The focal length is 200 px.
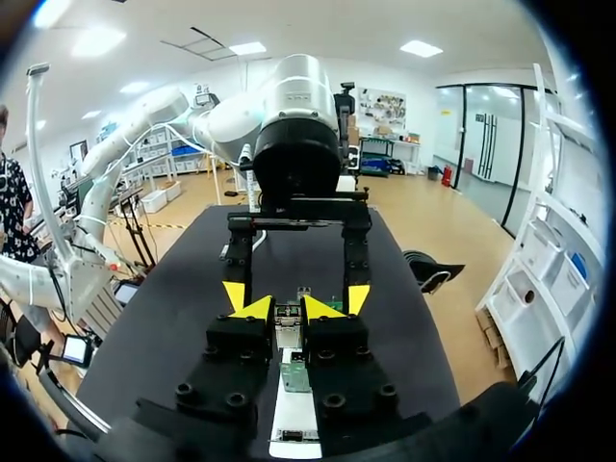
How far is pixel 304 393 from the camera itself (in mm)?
204

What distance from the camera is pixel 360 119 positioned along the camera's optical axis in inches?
142.49

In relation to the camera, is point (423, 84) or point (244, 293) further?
point (423, 84)

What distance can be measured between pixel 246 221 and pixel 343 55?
4.50 meters

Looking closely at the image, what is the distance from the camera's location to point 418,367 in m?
0.23

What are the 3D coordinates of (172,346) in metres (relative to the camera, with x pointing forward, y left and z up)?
(0.273, 0.225, -0.225)

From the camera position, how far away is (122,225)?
7.397 feet

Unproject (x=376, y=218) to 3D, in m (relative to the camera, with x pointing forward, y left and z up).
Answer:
(0.682, -0.289, 0.023)

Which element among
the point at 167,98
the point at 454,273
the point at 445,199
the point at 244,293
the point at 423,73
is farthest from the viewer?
the point at 423,73

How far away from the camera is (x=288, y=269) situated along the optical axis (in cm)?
47.3

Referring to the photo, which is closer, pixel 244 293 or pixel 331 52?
pixel 244 293

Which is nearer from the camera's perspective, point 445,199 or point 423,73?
point 445,199

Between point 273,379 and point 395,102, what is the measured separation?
15.507 feet

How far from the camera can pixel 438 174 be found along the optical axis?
363.3cm

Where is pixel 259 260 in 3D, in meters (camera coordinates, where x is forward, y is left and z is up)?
(0.503, 0.090, -0.090)

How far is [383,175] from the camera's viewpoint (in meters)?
3.63

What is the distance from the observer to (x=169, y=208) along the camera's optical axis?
2.69 meters

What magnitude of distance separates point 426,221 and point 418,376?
2362mm

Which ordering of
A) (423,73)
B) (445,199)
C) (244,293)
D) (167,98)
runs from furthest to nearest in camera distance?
(423,73) > (445,199) > (167,98) > (244,293)

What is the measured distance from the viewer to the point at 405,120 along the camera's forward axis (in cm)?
352.7

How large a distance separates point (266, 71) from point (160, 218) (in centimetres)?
341.4

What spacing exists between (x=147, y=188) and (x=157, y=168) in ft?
3.29

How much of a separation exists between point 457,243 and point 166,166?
564.9 centimetres
